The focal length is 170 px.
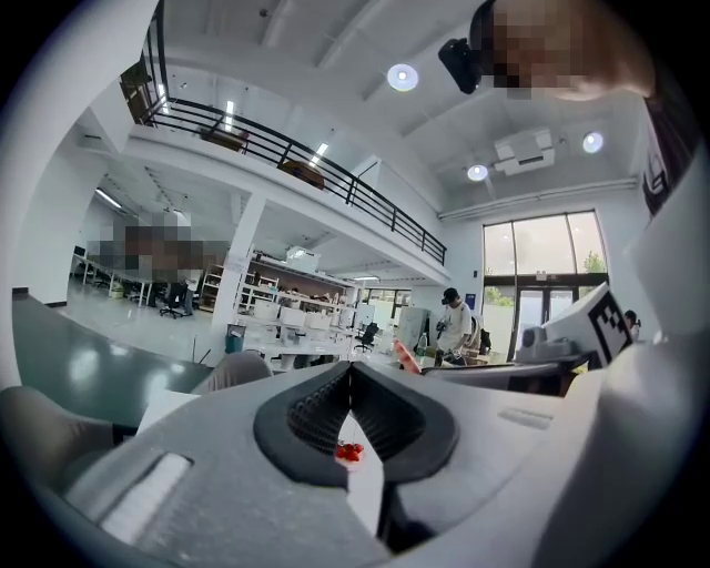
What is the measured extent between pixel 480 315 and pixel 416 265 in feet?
7.379

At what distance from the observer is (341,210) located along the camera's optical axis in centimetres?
256.2

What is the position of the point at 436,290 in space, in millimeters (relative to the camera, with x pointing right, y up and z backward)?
(2767, -270, -5130)

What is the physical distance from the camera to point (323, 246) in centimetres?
403.7

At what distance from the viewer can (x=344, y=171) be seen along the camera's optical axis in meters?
2.878

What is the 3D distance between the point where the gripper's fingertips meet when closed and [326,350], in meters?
2.880

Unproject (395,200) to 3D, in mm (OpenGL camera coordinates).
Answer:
(1115, 2087, -3959)

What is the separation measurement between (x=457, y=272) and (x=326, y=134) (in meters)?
5.724

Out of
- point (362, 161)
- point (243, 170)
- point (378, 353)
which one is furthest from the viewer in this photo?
point (378, 353)

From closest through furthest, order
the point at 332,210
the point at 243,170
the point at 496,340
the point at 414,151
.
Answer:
the point at 243,170
the point at 332,210
the point at 496,340
the point at 414,151

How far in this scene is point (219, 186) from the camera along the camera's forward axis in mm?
1757

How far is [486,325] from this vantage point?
3849 millimetres

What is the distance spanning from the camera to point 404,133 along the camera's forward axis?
3621 millimetres

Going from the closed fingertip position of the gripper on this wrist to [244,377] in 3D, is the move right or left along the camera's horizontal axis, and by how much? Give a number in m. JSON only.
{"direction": "left", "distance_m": 0.590}

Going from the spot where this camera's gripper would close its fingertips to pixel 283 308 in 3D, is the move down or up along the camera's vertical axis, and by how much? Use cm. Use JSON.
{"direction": "down", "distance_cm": 33.3}

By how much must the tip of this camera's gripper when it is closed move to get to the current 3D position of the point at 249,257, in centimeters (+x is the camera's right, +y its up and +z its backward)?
(-131.1, 35.8, -181.7)

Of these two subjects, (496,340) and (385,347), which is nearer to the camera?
(496,340)

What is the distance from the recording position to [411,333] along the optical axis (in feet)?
16.760

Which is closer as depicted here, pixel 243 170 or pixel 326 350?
pixel 243 170

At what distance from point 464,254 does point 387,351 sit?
4231 millimetres

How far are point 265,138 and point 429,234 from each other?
14.776ft

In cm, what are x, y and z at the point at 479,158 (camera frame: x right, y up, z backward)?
(368.0, 356.9, -345.9)

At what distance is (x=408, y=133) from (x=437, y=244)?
11.095ft

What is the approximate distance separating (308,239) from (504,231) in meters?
5.676

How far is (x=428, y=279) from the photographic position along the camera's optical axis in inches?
172.10

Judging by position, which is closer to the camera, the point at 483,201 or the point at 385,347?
the point at 483,201

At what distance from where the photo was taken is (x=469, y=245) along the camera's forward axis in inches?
177.95
